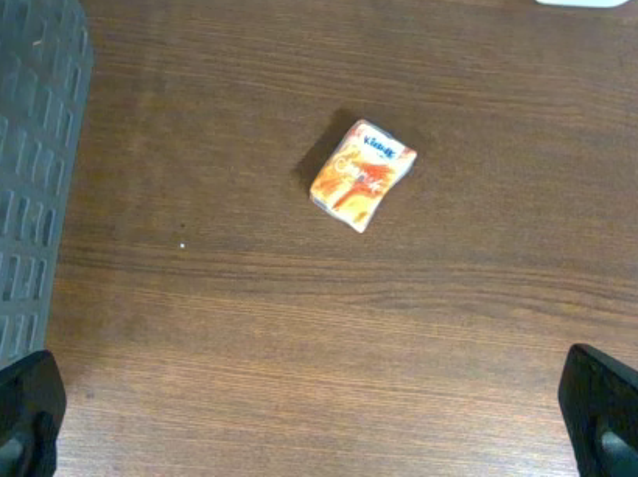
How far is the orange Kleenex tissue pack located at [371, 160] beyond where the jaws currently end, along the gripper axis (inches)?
11.9
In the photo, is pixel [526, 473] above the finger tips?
nope
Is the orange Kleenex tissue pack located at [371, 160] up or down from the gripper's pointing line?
down
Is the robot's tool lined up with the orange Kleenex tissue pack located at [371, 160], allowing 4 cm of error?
nope
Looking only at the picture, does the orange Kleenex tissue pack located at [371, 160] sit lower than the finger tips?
nope
